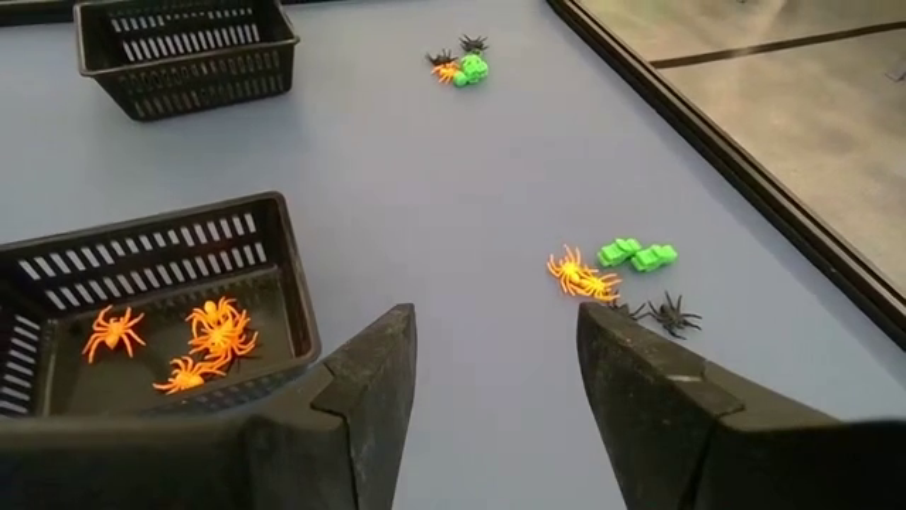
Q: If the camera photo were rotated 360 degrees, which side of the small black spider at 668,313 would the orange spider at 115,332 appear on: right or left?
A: left
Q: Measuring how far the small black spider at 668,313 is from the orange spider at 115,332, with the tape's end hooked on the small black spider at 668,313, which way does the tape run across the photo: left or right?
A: left
